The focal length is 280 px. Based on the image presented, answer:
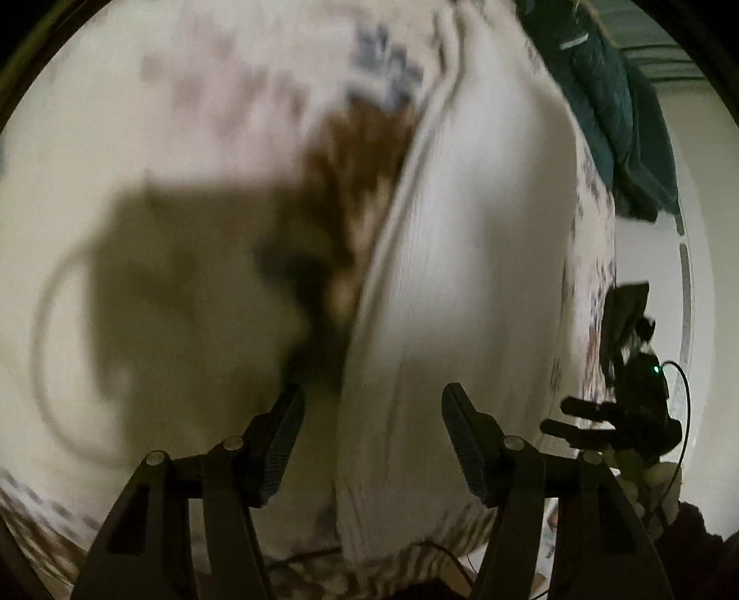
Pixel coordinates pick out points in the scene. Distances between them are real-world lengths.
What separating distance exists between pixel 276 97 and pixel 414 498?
0.913ft

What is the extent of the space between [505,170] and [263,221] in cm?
22.6

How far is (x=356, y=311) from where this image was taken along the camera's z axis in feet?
0.494

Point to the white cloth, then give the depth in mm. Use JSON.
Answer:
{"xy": [471, 259], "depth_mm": 195}

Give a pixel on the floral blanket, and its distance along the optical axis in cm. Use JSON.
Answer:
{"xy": [184, 139], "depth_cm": 9.1}

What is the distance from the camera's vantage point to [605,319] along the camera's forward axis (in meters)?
0.533

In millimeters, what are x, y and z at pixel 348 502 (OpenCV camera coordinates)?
(-15, 122, 145)

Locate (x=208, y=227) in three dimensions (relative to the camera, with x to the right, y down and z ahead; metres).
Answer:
(-0.072, -0.034, 0.105)

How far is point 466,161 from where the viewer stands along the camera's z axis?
0.629ft

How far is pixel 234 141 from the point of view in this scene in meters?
0.106

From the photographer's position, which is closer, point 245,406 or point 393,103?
point 245,406

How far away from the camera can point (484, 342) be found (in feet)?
0.687

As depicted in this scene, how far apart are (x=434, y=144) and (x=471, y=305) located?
0.119 meters

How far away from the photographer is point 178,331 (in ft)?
0.329

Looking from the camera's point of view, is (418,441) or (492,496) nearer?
(492,496)

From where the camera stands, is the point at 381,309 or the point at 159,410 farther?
the point at 381,309

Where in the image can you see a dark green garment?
[614, 106]

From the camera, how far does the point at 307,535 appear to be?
0.137m

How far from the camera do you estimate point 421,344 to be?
0.169 m
